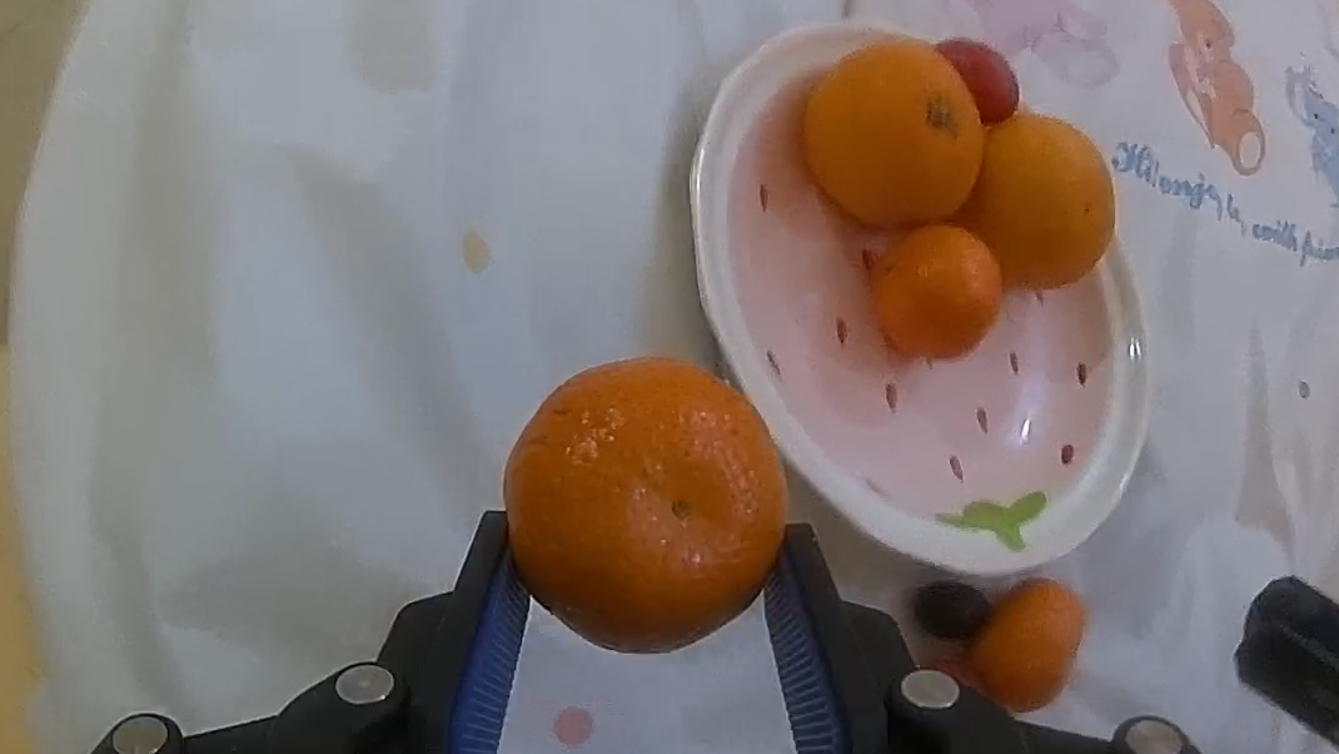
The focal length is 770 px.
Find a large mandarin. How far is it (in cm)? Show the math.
Location: (650, 506)
Edge pixels: (609, 365), (683, 646)
Size in the image = √((683 − 609)² + (646 − 365)²) = 291 px
Real size ≈ 4.1 cm
Distance from the camera = focal length × real size ÷ size in the image = 770 × 4.1 ÷ 291 = 10.8 cm
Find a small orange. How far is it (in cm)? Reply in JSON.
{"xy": [1026, 643], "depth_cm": 20.4}
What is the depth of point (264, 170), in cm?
17.6
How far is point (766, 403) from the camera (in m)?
0.20
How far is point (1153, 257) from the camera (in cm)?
29.3
